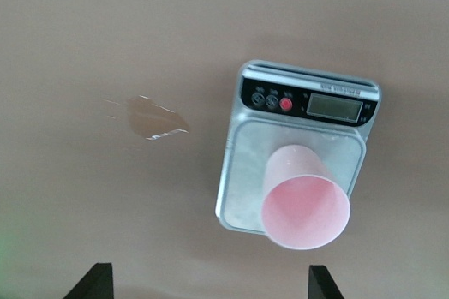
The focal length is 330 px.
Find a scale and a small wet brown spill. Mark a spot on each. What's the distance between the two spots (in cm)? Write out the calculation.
Scale: pixel (286, 104), depth ≈ 34.4 cm
Small wet brown spill: pixel (153, 122), depth ≈ 38.0 cm
Gap in the image plane ≈ 14.7 cm
Depth gap = 38.0 − 34.4 = 3.6 cm
Total distance = √(gap in the image plane² + depth gap²) = √(14.7² + 3.6²) = 15.1 cm
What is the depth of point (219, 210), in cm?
39.2
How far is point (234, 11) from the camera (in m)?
0.324
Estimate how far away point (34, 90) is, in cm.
36.8
